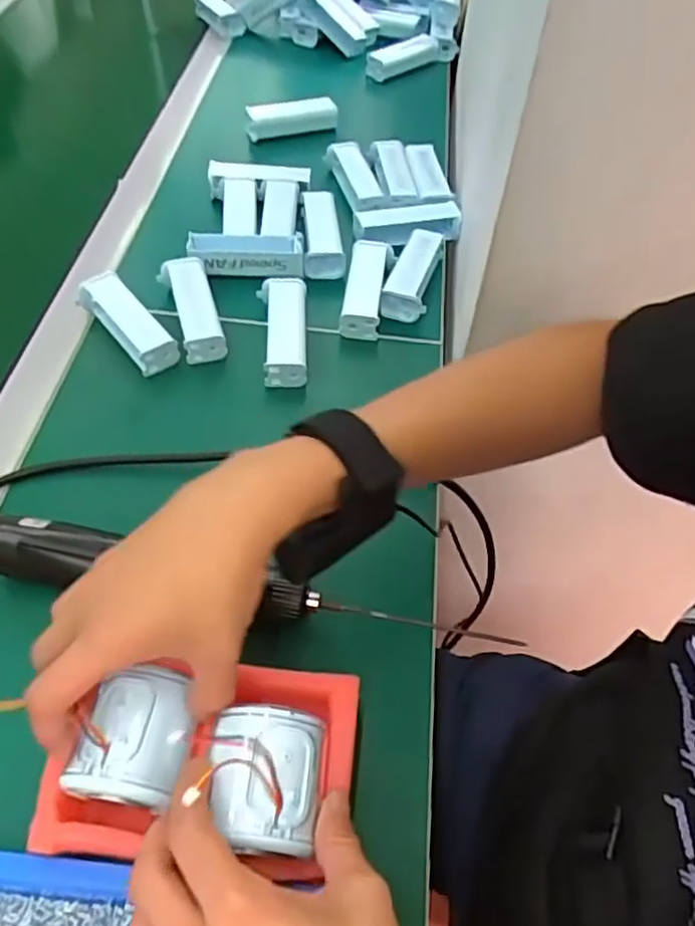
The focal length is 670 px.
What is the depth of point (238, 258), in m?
0.585
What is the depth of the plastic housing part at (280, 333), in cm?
55.5
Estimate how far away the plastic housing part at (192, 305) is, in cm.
56.3
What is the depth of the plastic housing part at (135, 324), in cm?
54.8
